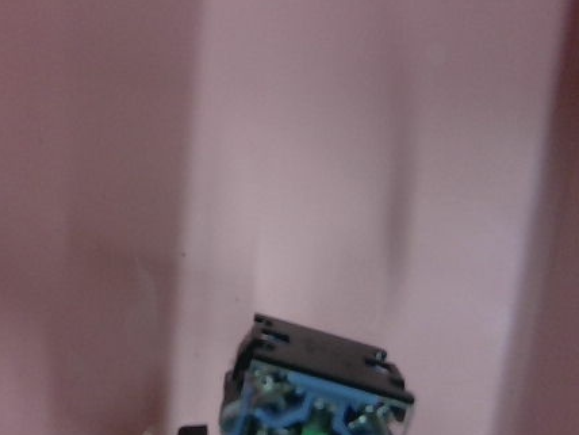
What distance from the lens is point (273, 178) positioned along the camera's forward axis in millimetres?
180

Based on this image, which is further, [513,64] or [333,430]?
[513,64]

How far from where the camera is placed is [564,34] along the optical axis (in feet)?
0.592

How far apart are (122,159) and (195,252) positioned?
0.111 feet

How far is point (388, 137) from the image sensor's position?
17.9 cm

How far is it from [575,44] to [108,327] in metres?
0.155

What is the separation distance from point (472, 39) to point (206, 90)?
7.4 cm

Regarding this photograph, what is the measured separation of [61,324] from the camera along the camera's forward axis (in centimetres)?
18.1

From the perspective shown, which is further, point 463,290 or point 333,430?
point 463,290

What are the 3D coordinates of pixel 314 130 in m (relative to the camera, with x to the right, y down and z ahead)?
(0.007, -0.024, 0.179)

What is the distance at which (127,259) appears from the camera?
180 mm

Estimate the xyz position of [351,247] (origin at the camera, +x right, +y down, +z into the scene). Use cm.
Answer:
(1.8, 0.9, 18.4)

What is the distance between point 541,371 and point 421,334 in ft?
0.131

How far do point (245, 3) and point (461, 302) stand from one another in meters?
0.105

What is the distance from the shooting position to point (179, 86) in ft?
0.570

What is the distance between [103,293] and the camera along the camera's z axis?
7.13 inches

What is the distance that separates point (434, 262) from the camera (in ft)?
0.610

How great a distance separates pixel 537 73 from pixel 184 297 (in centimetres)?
11.8

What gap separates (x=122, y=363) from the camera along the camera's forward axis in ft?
0.606

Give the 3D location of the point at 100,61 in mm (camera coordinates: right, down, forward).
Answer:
(-52, -43, 171)
